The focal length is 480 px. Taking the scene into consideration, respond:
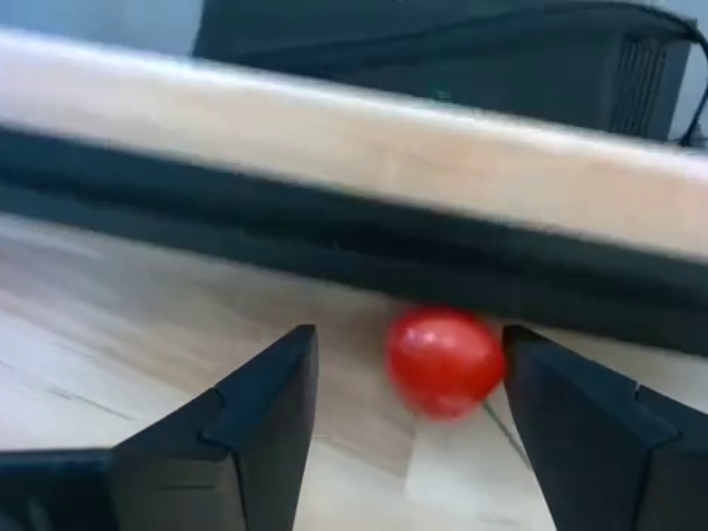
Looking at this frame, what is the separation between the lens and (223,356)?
0.421 ft

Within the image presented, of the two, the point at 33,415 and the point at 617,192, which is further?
the point at 33,415

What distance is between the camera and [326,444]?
126 millimetres

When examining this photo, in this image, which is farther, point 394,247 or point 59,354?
point 59,354

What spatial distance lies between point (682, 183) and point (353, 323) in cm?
8.3

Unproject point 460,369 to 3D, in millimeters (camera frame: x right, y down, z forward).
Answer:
(23, 22, 102)

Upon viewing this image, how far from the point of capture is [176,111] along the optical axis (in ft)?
0.395

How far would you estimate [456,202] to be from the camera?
11.1 centimetres

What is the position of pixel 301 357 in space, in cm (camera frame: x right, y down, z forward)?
(-0.9, 1.7, 8.7)

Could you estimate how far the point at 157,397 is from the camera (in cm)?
13.2

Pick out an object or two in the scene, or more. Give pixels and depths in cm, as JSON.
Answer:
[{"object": "red berry", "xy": [444, 362], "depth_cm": 10.2}]

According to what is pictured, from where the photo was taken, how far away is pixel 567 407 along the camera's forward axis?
3.05 inches

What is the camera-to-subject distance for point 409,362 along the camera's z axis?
0.105 metres

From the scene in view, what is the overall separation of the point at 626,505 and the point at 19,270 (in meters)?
0.150

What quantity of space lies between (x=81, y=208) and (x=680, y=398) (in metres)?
0.148

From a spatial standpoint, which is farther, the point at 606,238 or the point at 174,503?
the point at 606,238

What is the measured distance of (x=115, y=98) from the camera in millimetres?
123

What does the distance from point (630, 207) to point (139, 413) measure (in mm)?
135
